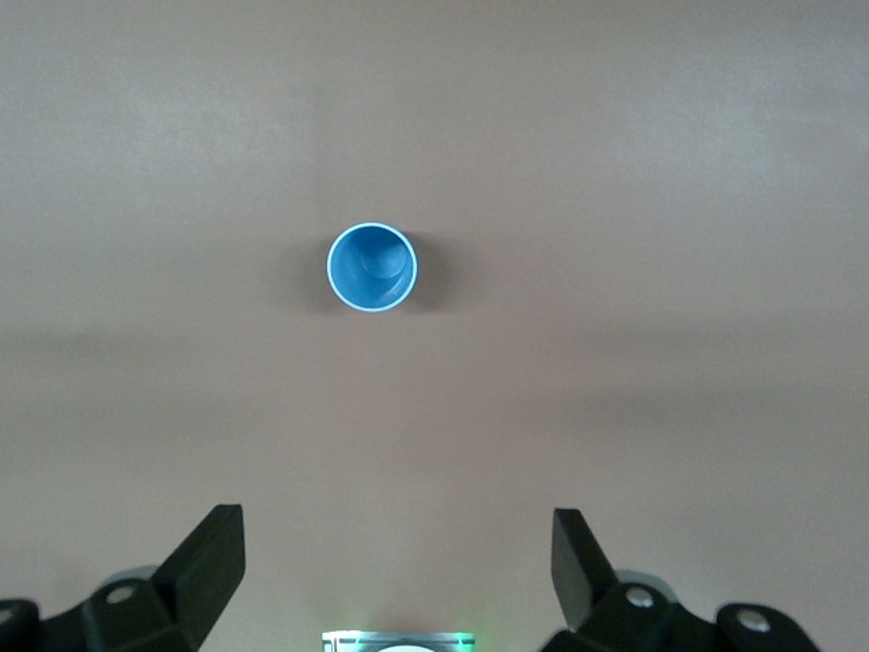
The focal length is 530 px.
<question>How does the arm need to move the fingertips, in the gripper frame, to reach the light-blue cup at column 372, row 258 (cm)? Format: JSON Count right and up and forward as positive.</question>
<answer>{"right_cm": -5.4, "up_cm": 8.7, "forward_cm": 40.3}</answer>
